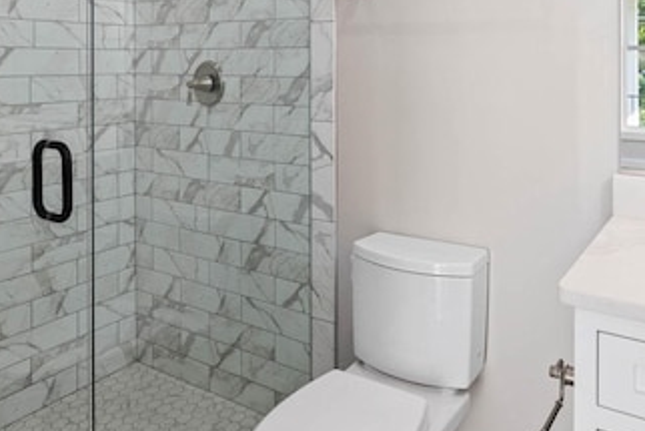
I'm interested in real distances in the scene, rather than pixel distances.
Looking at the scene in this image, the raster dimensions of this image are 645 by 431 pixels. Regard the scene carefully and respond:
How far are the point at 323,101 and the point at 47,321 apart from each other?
1139 millimetres

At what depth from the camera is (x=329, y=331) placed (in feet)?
6.52

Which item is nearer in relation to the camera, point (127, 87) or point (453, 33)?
point (453, 33)

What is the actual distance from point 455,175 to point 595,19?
548 mm

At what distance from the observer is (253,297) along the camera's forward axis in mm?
2058

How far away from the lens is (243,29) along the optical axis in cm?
189

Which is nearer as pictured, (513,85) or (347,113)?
(513,85)

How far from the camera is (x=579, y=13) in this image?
4.47ft

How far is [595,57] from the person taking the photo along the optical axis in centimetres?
136

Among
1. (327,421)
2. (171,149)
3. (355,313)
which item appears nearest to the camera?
(327,421)

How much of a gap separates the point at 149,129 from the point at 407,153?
883 millimetres

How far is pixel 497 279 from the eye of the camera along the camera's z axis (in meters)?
1.61

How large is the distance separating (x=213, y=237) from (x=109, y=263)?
0.33 meters

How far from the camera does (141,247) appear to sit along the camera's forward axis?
2134mm

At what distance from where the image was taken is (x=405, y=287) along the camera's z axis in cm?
159

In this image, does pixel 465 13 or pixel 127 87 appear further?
pixel 127 87

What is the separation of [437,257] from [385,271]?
14 centimetres

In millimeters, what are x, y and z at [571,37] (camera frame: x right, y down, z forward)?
(614, -438, 1383)

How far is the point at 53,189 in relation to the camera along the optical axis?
6.67ft

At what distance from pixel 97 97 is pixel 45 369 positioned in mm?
894

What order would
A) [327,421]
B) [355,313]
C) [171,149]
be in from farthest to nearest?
[171,149], [355,313], [327,421]

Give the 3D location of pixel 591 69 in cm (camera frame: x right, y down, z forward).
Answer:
(66, -35, 137)

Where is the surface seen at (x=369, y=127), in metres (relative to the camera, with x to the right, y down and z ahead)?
(0.15, -0.27, 1.81)
